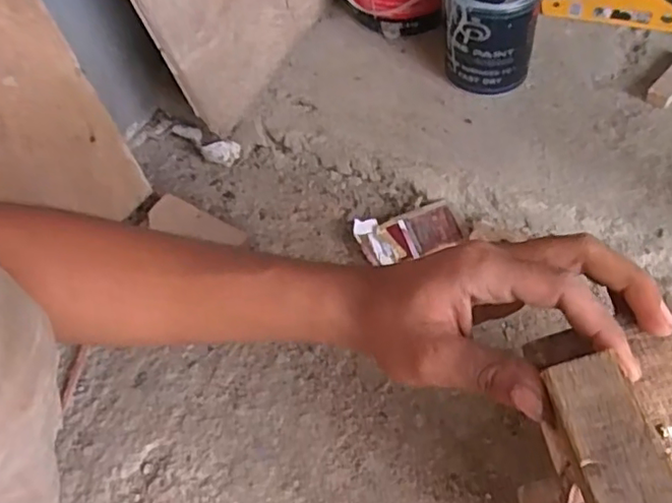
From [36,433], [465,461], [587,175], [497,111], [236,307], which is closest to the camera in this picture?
[36,433]

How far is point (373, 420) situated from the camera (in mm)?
601

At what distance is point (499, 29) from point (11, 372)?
0.609 metres

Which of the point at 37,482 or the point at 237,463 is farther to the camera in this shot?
the point at 237,463

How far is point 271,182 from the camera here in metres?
0.782

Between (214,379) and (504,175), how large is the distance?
0.377 meters

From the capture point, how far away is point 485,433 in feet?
1.908

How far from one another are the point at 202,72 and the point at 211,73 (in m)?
0.016

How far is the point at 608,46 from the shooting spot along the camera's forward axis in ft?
2.570

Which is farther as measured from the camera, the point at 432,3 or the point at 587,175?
the point at 432,3

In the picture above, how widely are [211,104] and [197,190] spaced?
10.7cm

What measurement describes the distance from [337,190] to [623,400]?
1.805 ft

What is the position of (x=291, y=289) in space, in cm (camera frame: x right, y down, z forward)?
(-2.1, 1.9, 32.7)

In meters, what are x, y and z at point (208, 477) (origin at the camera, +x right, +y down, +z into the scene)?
(-0.111, 0.205, 0.594)

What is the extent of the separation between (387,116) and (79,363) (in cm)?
43.4

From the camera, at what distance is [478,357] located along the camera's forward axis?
0.874 ft

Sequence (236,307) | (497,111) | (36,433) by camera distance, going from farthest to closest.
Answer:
(497,111) > (236,307) > (36,433)

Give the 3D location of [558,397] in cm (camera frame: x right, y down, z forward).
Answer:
(8.7, 5.6, 23.2)

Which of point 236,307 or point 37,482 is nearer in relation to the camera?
point 37,482

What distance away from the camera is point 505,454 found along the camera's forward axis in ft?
1.863

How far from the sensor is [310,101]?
0.777 meters

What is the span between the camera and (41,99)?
1.996ft

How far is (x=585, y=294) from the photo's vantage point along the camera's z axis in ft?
0.820
